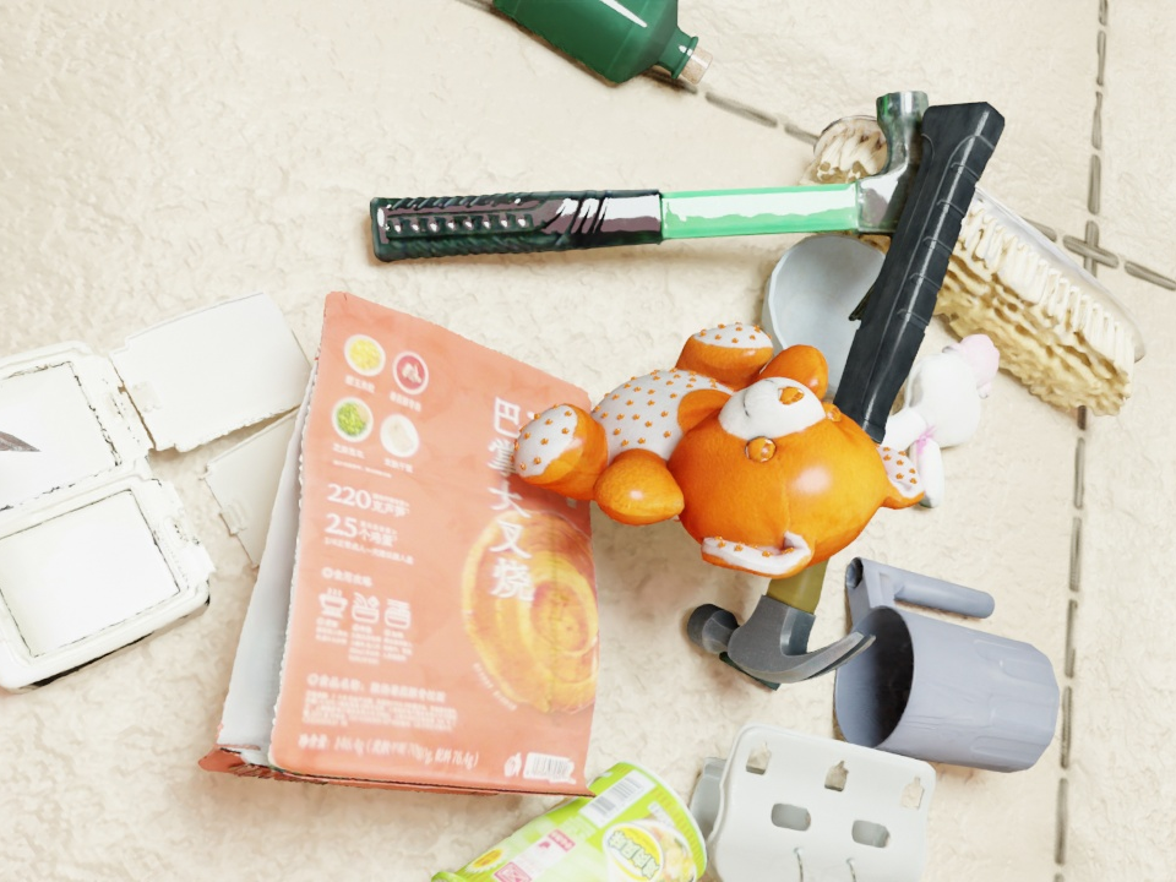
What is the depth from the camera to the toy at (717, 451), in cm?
55.1
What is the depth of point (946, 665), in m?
0.63
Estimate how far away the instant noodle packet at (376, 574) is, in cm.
53.4
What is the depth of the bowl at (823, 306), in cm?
71.0
